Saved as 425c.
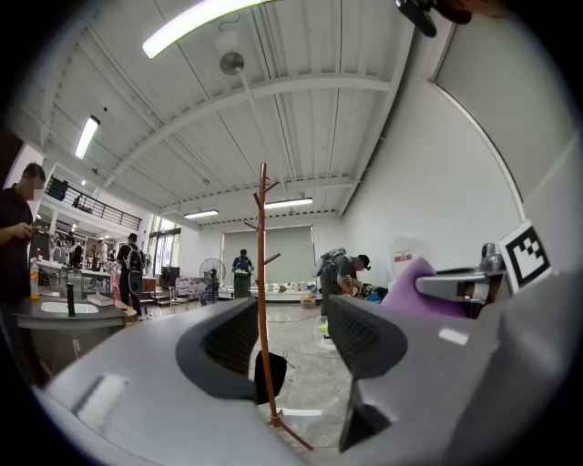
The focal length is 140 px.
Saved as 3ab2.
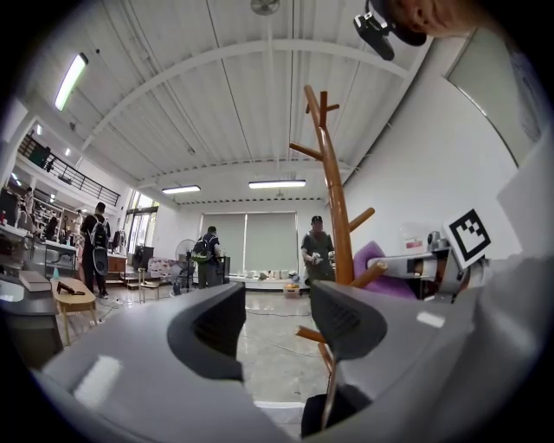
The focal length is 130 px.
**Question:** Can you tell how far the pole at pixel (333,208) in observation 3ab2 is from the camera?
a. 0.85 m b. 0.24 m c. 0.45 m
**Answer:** b.

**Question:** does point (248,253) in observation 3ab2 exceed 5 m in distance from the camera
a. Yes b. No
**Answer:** b.

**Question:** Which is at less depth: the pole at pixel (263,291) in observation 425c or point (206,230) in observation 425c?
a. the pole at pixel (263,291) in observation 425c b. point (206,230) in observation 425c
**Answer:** a.

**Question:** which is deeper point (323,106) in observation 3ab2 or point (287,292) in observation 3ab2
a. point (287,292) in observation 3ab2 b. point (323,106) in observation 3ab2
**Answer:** a.

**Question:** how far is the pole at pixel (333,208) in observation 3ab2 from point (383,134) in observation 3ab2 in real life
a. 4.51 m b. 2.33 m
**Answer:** b.

